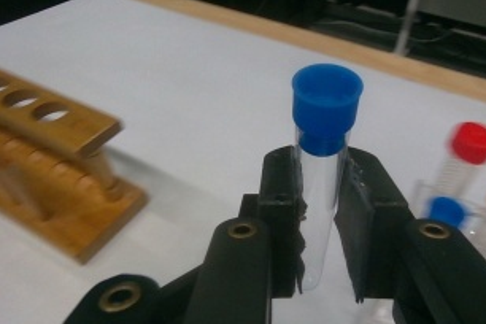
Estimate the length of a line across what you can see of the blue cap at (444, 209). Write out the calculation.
True size: about 1.5 cm
Endpoints: (430, 204), (465, 217)
Apparent size = sqrt((465 - 430)^2 + (217 - 204)^2) = 37 px
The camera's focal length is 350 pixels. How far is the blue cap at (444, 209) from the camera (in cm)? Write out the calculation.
Depth = focal length * true size / apparent size = 350 * 1.5 / 37 = 14.2 cm
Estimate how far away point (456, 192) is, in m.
0.185
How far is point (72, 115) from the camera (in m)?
0.225
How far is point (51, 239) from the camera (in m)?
0.239
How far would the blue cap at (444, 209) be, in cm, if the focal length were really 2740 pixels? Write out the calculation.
Depth = focal length * true size / apparent size = 2740 * 1.5 / 37 = 111.1 cm
